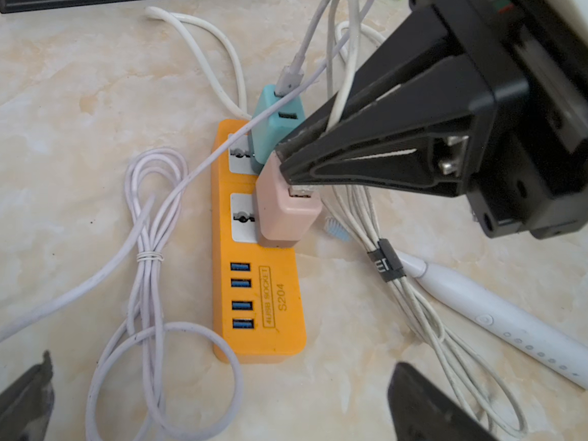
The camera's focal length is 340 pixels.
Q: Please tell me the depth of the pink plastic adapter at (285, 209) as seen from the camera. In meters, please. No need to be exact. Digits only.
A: 0.18
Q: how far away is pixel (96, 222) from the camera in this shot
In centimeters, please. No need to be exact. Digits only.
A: 21
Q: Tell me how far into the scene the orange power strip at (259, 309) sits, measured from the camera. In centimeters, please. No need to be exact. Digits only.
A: 20
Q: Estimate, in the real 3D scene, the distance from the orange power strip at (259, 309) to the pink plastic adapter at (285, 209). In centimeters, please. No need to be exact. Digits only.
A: 6
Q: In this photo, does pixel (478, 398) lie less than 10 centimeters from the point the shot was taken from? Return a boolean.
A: False
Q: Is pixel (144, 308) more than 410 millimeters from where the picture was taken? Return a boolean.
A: False
